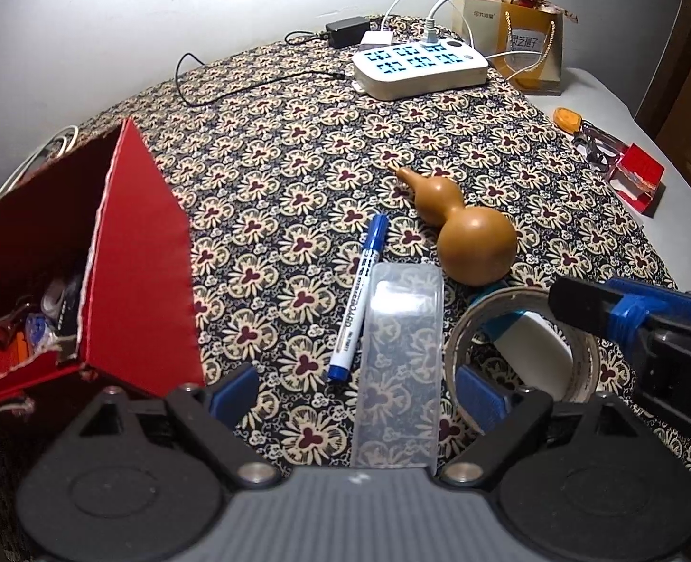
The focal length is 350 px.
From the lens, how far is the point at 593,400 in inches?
2.99

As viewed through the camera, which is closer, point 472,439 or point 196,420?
point 196,420

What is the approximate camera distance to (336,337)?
242 millimetres

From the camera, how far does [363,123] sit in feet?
1.17

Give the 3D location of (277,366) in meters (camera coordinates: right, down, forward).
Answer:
(-0.047, 0.058, 0.236)

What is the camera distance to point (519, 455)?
66mm

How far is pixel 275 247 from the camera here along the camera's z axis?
28.5cm

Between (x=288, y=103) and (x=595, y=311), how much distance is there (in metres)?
0.40

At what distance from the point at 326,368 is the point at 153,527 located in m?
0.19

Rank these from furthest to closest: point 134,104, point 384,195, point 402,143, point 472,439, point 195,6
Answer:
point 134,104
point 195,6
point 402,143
point 384,195
point 472,439

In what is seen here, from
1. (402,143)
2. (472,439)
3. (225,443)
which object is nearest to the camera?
(225,443)

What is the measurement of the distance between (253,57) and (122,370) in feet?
1.76

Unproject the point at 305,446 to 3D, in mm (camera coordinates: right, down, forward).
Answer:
(-26, 105, 208)

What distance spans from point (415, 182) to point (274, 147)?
16.3 centimetres

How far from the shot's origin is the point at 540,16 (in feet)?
1.37

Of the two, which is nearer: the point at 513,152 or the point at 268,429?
the point at 268,429

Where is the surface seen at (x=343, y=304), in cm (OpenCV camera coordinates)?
(-0.1, 1.7, 25.3)

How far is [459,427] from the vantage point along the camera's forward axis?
201mm

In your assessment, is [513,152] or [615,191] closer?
[513,152]

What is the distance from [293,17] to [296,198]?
418 mm

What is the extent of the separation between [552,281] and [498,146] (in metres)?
0.16

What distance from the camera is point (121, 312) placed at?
151 millimetres

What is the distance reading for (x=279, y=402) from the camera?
0.22 meters
